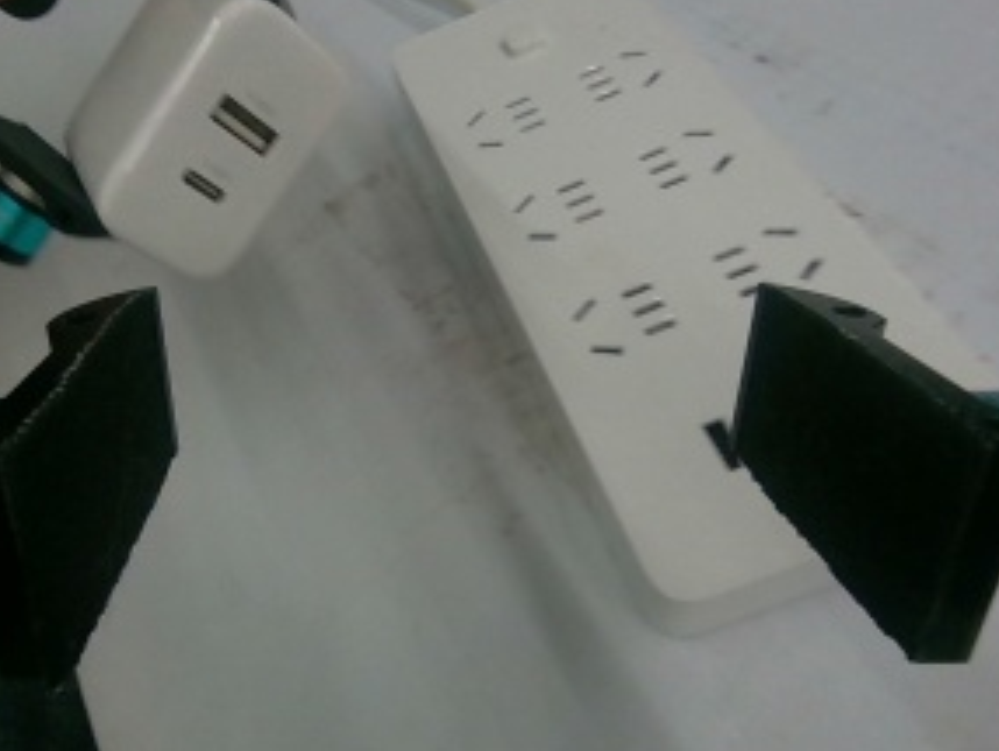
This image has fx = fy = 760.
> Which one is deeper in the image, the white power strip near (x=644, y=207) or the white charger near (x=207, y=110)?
white power strip
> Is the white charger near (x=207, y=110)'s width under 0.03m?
no
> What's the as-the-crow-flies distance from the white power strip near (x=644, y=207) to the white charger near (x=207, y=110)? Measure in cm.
12.1
